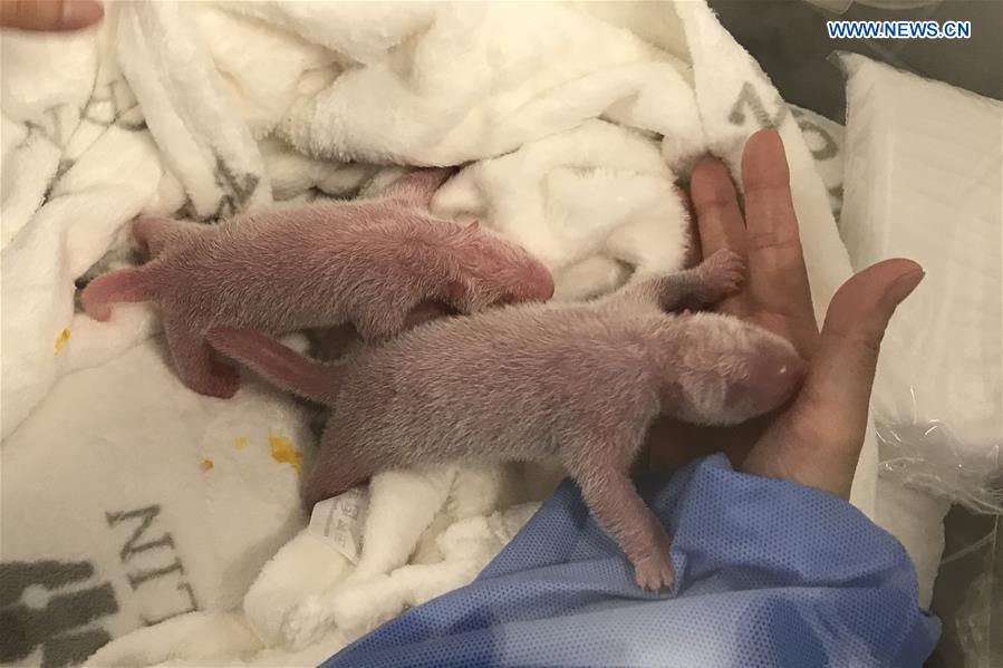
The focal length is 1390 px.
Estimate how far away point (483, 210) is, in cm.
56.0
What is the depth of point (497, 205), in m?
0.549
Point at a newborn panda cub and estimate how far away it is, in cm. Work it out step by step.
Location: (543, 389)
Edges: (218, 349), (802, 371)
Apparent span = sqrt((802 - 218)**2 + (371 - 349)**2) = 584 px
Actual span ~ 20.9 cm
Depth = focal length * actual span / apparent span = 1390 * 20.9 / 584 = 49.7 cm
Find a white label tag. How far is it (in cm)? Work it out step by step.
Location: (341, 522)
Edges: (338, 551), (346, 492)
Apparent span = sqrt((346 - 338)**2 + (551 - 492)**2) = 60 px
Actual span ~ 2.2 cm
Depth = focal length * actual span / apparent span = 1390 * 2.2 / 60 = 51.0 cm
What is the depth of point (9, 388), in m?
0.518
